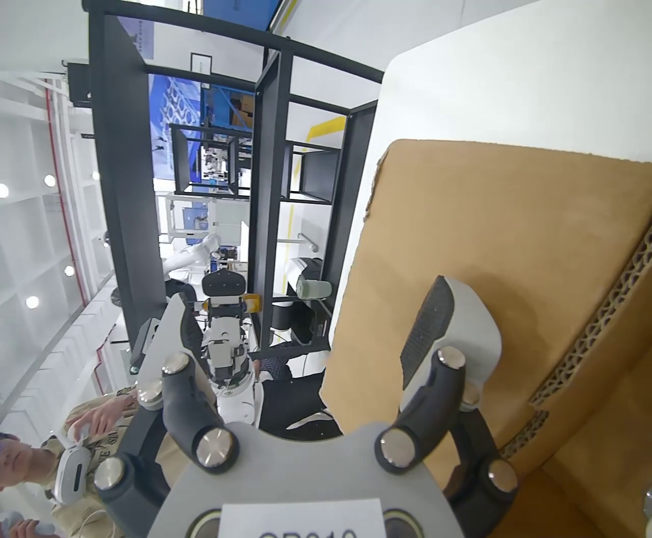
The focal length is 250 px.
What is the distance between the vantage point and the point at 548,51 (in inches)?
7.30

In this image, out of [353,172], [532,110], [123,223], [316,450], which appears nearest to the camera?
[316,450]

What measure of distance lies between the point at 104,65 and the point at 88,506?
103.7 cm

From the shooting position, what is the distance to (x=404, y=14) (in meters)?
1.14

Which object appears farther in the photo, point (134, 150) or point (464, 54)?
point (134, 150)

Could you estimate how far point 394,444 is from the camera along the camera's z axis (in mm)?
57

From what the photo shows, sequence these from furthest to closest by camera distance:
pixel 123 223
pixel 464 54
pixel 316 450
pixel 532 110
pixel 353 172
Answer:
pixel 353 172 → pixel 123 223 → pixel 464 54 → pixel 532 110 → pixel 316 450

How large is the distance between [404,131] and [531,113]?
0.622 feet

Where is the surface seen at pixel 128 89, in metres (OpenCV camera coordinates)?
(-0.389, -0.388, 0.477)

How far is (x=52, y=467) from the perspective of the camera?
679mm

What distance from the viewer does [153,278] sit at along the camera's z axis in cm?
70.2

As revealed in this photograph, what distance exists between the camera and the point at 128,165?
20.40 inches

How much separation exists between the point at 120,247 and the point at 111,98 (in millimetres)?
283

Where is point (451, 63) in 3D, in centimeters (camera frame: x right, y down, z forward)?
(17.2, -26.5, 28.2)

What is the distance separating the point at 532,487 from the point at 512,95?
0.36 metres

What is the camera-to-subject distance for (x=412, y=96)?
350mm

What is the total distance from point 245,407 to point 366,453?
16.08 inches

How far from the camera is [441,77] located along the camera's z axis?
0.978 feet

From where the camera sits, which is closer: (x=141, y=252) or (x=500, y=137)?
(x=500, y=137)

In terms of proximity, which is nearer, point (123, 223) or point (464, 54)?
point (464, 54)

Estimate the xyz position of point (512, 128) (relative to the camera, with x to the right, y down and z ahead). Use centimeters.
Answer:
(19.7, -14.6, 22.6)

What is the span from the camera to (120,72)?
43.4 cm

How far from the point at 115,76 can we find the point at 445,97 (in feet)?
1.87
